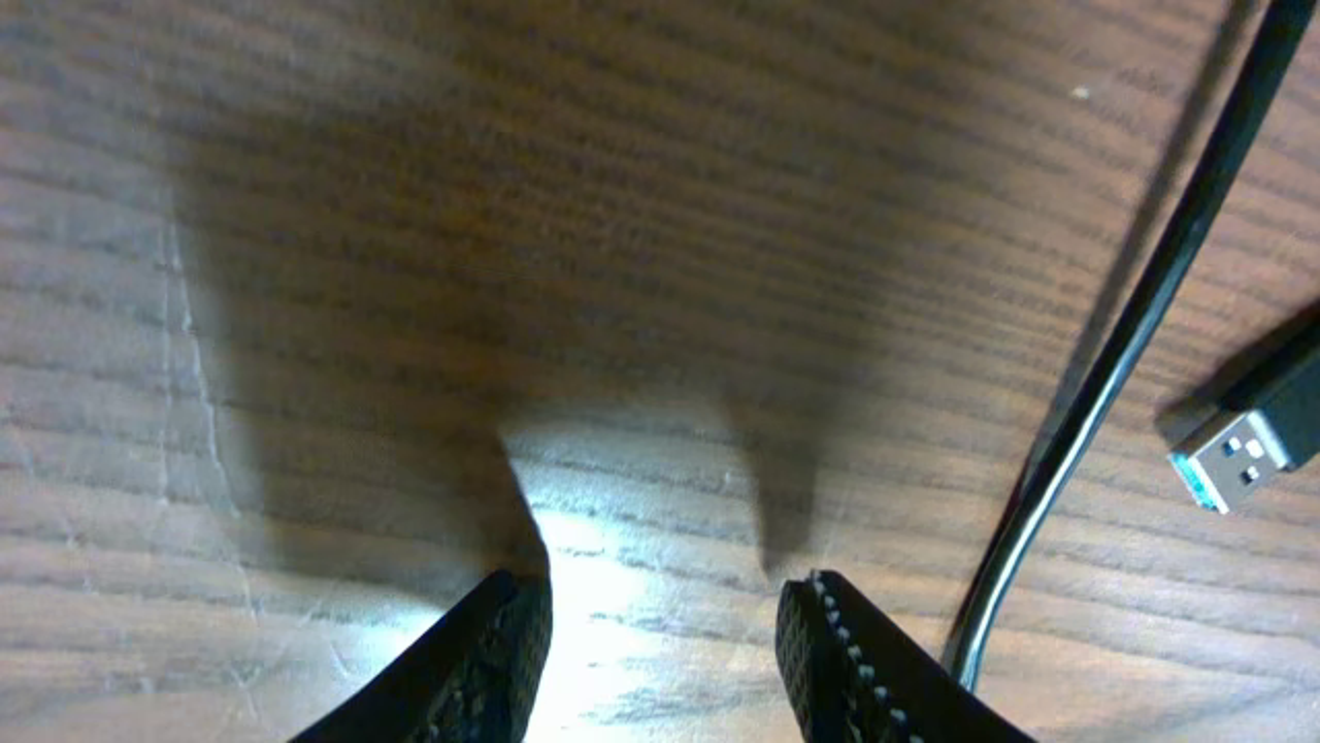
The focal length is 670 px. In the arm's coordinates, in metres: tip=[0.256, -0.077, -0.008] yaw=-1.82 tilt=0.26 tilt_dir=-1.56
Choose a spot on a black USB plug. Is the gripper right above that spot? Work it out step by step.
Black USB plug: pixel (1259, 440)
Where the gripper would land: (647, 577)
Error right in the picture: about 0.096 m
Error up in the picture: about 0.018 m
Picture right, in the arm's axes = (cos(yaw), sin(yaw)) = (cos(-1.82), sin(-1.82)) = (-0.247, -0.969)
Picture up, in the arm's axes = (-sin(yaw), cos(yaw)) = (0.969, -0.247)
Move = error right * picture right + error up * picture up = 0.096 * (-0.247, -0.969) + 0.018 * (0.969, -0.247) = (-0.006, -0.097) m
New position = tip + move = (0.256, -0.077) + (-0.006, -0.097) = (0.250, -0.174) m
Distance to move = sqrt((-0.006)^2 + (-0.097)^2) = 0.097 m
Lined up (within 0.02 m)? 0.097 >= 0.02, so no
